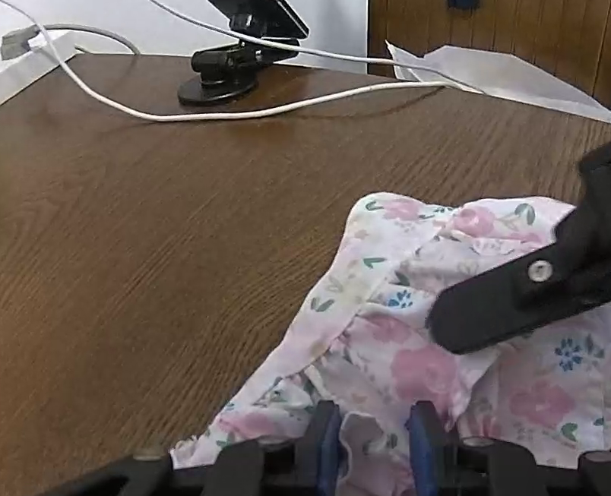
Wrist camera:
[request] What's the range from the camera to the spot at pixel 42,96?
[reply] 0.467 metres
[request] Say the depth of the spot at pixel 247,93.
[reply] 0.393 metres
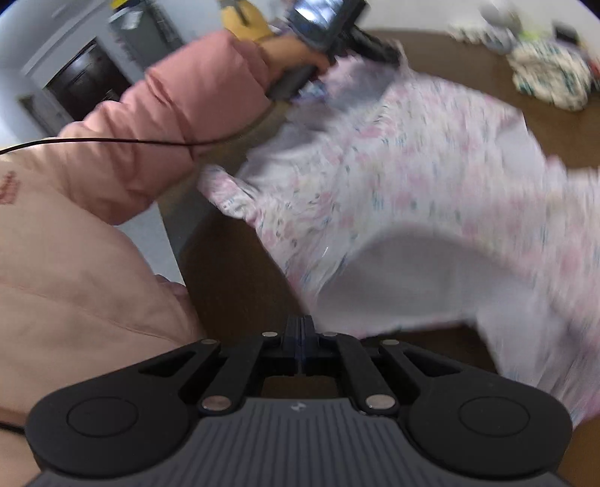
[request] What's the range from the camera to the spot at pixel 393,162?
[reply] 0.271 metres
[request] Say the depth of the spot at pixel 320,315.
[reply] 0.220 metres
